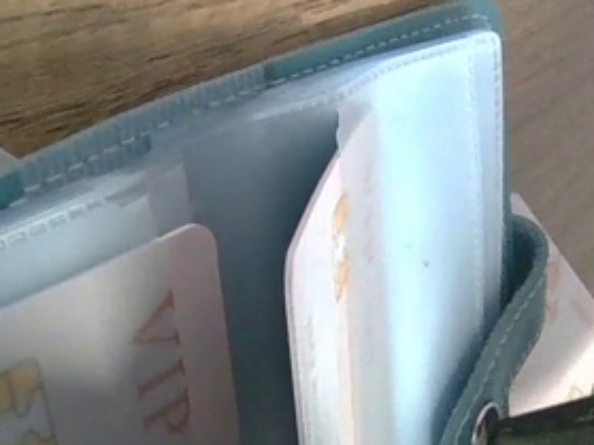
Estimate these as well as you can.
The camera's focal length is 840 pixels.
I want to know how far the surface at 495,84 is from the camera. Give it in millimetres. Approx. 142 millimetres.
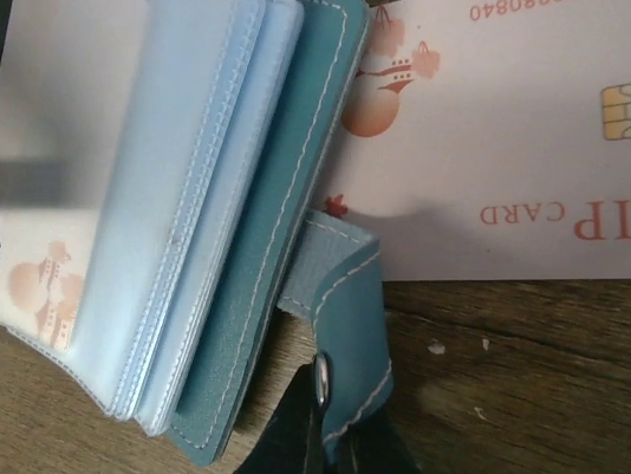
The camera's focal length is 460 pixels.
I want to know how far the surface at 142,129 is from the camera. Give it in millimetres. Approx. 98 millimetres.
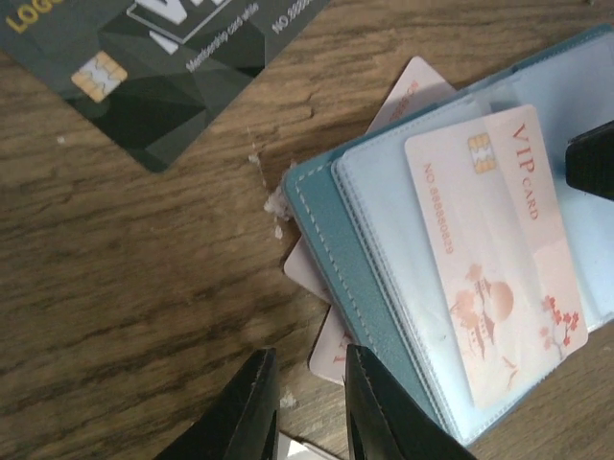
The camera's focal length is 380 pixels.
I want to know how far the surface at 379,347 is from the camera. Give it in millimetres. Approx. 107 millimetres.
